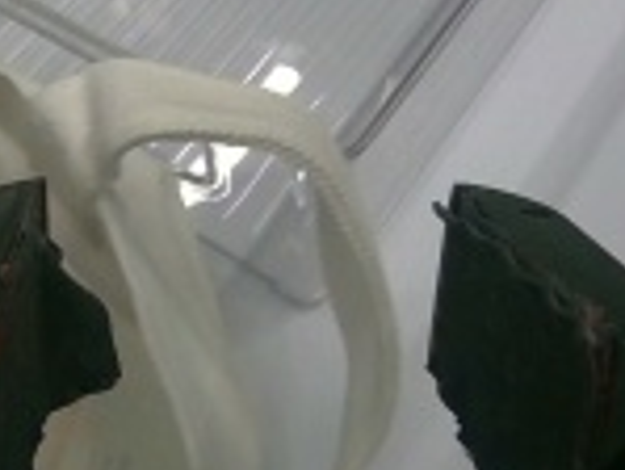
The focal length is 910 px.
- Checking: how far is the white bag strap at (333, 270) from my camera right now?
- ~0.166 m
- Not the pixel distance, the real one: how far is the surface at (174, 274) from the white bag strap at (333, 270)?
- ~0.031 m
- Say the depth of the surface at (144, 81).
- ~0.146 m
- Which one is deeper in the image, the surface at (174, 274) or the surface at (589, 463)?
- the surface at (174, 274)
- dist the surface at (199, 417) to the surface at (593, 199)?
- ~0.158 m
- distance from camera to the surface at (270, 216)?
- ~0.272 m
- Is the surface at (199, 417) in front of the surface at (593, 199), as seen from the camera? (yes/no)
- yes
- How far apart, point to point, are the surface at (253, 199) and the surface at (144, 81)?
- ~0.129 m
